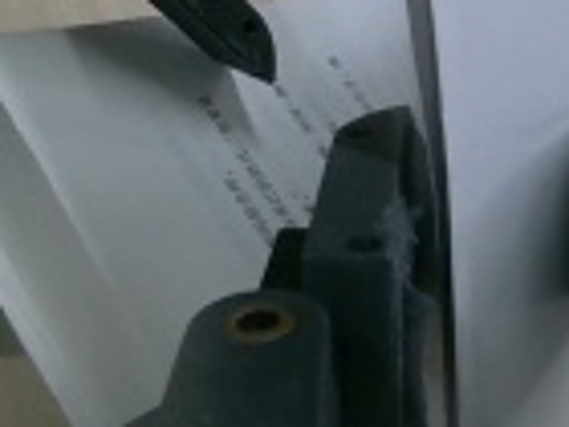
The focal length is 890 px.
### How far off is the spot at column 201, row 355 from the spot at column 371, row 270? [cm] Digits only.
1.6

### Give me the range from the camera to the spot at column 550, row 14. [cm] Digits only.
8.9

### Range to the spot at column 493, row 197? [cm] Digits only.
8.7

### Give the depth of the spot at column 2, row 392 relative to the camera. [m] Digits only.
0.226

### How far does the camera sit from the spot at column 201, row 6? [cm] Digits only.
16.4

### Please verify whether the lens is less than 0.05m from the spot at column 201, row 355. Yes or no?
No.

